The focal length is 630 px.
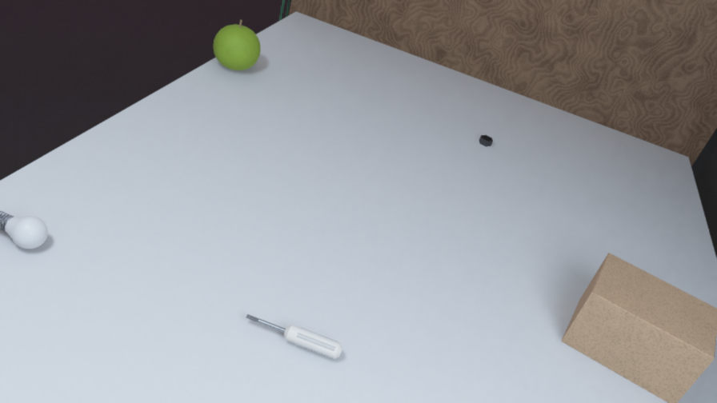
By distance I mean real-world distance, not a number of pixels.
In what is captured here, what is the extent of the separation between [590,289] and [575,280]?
0.089m

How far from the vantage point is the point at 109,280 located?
1.628 ft

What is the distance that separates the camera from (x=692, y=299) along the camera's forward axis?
1.857ft

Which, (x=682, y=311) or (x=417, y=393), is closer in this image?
(x=417, y=393)

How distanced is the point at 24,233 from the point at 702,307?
22.44 inches

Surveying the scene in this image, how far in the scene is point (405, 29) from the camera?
3.462 feet

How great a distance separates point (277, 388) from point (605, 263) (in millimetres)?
320

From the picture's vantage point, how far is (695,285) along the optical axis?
0.705 metres

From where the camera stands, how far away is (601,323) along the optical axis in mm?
543

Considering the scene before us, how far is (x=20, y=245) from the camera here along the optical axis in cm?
49.0

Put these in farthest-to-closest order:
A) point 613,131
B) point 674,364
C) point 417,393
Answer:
point 613,131 > point 674,364 > point 417,393

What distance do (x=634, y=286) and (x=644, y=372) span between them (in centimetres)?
7.3

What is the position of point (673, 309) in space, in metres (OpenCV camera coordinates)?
(0.272, 0.093, 0.546)

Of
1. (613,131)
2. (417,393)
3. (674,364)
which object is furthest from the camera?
(613,131)

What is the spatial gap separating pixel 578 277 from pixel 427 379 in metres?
0.249

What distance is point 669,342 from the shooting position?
20.43 inches

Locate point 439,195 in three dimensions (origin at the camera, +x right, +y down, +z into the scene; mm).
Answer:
(93, -7, 724)

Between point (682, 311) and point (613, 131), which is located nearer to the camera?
point (682, 311)

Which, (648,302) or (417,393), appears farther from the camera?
(648,302)

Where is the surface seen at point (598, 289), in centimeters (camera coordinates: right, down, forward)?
(20.6, 7.6, 54.2)

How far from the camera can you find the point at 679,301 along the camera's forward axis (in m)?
0.558

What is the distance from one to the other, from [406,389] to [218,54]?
53.0 centimetres

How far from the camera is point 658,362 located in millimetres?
531
